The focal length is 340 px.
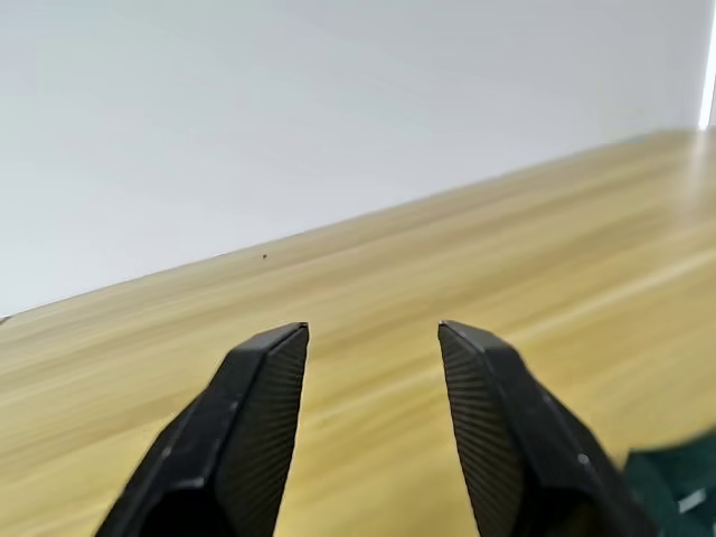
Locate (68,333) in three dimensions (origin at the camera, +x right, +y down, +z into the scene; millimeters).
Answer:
(-369, 52, 423)

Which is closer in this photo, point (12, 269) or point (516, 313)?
point (516, 313)

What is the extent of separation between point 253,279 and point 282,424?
1.328 feet

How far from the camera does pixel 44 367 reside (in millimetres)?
359

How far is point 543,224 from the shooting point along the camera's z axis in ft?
1.419

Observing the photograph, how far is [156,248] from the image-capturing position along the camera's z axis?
504 millimetres

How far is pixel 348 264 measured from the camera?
439 mm

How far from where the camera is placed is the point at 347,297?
0.365 meters

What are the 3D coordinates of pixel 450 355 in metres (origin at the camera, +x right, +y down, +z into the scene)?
(0.023, 0.017, 0.090)

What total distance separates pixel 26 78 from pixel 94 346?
1.045 feet

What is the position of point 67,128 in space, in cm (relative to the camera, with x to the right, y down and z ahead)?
(-36.1, -20.0, 40.9)

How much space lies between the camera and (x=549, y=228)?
418 mm

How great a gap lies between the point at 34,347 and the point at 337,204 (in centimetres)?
43.5

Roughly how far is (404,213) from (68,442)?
0.493m

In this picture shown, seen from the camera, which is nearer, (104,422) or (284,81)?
(104,422)

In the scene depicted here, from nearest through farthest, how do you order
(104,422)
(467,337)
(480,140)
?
(467,337), (104,422), (480,140)

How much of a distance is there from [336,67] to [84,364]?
0.458 m

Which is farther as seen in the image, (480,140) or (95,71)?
(480,140)

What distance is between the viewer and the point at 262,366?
0.068 meters

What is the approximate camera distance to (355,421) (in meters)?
0.215

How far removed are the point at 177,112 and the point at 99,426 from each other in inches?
14.63

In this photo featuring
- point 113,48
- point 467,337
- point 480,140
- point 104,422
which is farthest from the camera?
point 480,140

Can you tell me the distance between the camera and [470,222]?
0.488 meters
